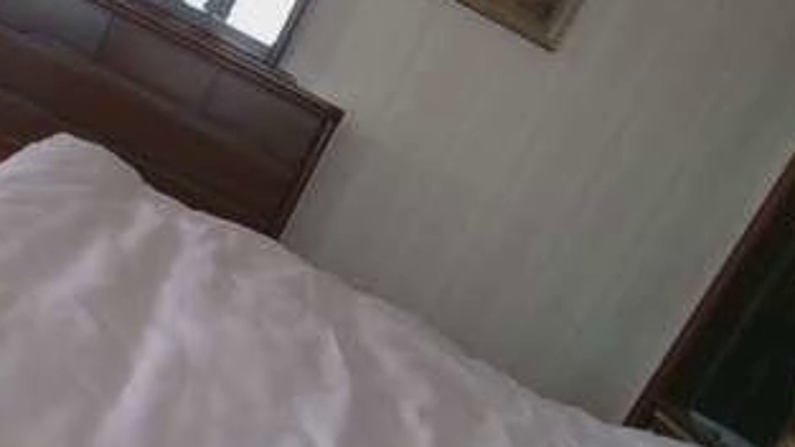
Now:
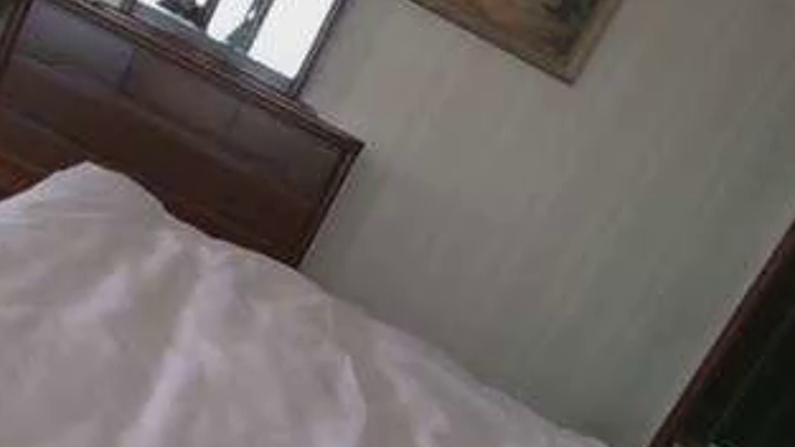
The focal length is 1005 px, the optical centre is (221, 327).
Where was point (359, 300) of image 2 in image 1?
[340, 271]
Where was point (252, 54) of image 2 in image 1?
[230, 21]
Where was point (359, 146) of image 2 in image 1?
[339, 114]
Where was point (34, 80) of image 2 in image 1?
[8, 48]
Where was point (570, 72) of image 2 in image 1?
[551, 39]
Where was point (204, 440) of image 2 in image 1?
[186, 421]
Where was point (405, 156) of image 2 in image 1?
[385, 124]
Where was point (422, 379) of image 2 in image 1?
[407, 352]
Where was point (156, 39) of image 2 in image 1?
[131, 6]
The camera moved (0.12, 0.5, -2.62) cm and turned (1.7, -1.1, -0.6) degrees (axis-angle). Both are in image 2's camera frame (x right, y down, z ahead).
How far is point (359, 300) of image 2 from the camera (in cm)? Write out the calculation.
Match in image 1: (340, 271)
Lens distortion: small
With the camera's turn undone = (340, 271) rotated by (-1.7, 1.1, 0.6) degrees = (360, 302)
Parallax in y = 302 − 300 = 2 px, too small to triangulate
Depth by eye ≈ 366.8 cm
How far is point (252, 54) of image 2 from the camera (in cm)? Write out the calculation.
Match in image 1: (230, 21)
Lens distortion: small
With the camera's turn undone = (230, 21) rotated by (-1.7, 1.1, 0.6) degrees = (252, 53)
Parallax in y = 53 − 54 = -1 px, too small to triangulate
Depth by eye ≈ 345.8 cm
